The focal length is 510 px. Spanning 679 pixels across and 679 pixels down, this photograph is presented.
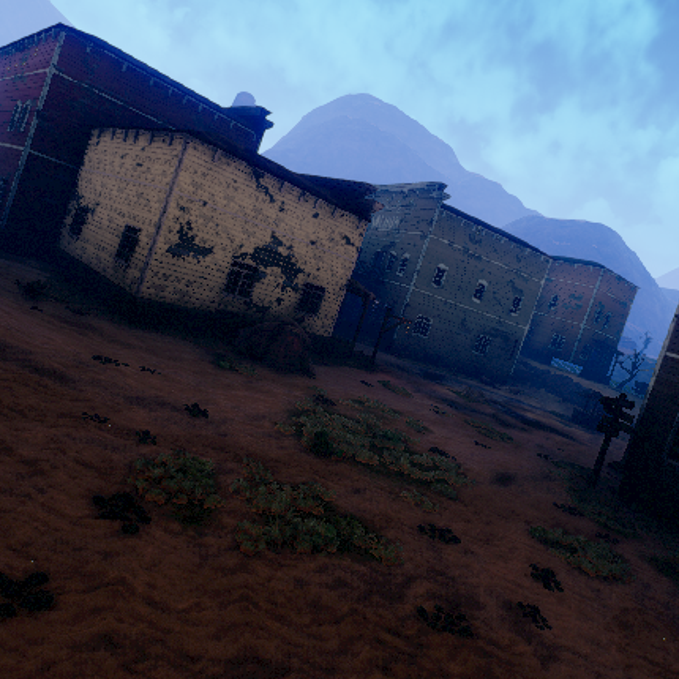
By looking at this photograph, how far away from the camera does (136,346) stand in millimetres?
15734

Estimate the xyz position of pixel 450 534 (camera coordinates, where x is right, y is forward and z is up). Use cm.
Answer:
(210, 975, -361)

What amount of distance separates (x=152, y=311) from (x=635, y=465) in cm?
1758

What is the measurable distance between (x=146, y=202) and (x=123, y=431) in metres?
12.2

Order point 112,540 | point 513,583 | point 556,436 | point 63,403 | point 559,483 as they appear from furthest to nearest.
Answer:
point 556,436, point 559,483, point 63,403, point 513,583, point 112,540

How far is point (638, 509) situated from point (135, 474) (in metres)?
15.1

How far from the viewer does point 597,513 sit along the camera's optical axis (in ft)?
46.1

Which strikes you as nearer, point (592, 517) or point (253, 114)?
point (592, 517)

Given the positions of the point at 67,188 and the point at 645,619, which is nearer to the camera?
the point at 645,619

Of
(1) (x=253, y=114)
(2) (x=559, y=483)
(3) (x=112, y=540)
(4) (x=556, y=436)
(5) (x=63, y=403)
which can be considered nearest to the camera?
(3) (x=112, y=540)

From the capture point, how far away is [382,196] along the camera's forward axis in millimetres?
43147

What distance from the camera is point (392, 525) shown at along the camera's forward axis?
9391 millimetres

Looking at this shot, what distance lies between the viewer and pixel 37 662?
181 inches

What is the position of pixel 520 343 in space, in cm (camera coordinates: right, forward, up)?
(1500, 4152, -18)

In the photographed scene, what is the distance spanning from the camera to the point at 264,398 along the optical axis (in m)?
14.8

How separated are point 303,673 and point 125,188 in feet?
64.6

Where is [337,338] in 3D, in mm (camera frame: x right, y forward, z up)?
(-87, 26127, 145)

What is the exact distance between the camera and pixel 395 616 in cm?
679

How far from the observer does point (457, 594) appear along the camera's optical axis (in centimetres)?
777

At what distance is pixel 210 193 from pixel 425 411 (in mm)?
11953

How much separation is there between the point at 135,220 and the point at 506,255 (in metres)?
28.6

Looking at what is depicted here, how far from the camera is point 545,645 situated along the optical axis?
284 inches

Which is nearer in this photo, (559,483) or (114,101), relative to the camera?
(559,483)
